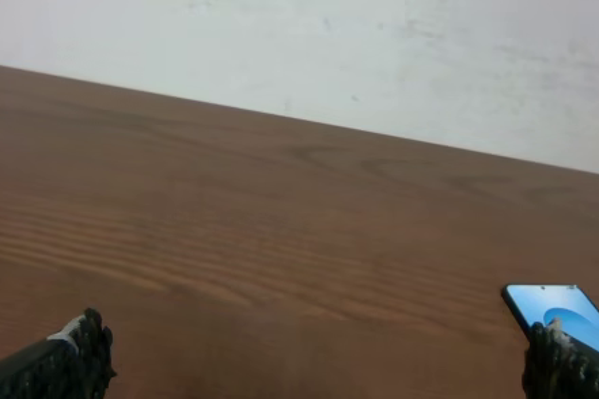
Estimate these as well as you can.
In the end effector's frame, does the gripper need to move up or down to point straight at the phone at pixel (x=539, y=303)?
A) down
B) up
A)
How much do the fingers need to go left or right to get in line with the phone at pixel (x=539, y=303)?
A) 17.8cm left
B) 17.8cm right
B)
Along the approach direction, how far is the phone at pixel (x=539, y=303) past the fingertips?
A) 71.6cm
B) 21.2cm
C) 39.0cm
B)
